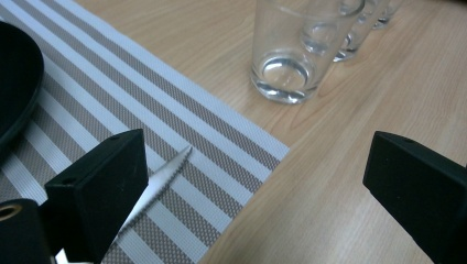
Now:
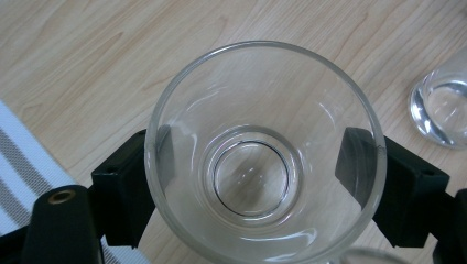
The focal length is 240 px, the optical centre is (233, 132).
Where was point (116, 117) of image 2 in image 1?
[150, 9]
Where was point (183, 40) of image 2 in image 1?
out of view
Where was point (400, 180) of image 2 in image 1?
on the gripper
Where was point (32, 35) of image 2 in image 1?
out of view
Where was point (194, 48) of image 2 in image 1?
out of view
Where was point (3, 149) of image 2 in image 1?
[68, 18]
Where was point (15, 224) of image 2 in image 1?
[73, 51]
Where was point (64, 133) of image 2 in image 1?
[113, 14]
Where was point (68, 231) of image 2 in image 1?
on the gripper
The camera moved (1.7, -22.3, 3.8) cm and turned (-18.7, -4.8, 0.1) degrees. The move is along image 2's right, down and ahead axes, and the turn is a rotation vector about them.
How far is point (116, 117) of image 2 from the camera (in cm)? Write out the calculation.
In image 1: (150, 9)
Lens distortion: small
With the camera's turn undone = (150, 9) rotated by (18.7, 4.8, -0.1) degrees = (153, -108)
Disparity in y = -108 - 117 = -225 px
Pixels from centre = -108 - 132 = -240 px
Depth = (focal length * move down - pixels from centre * move ahead) / disparity = (240 * (-22.3) - (-240) * 3.8) / (-225) = (-5352 - (-912)) / (-225) = -4440 / (-225) = 19.7 cm
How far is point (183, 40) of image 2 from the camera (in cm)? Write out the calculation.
In image 1: out of view, so can't triangulate
Depth: about 21.4 cm
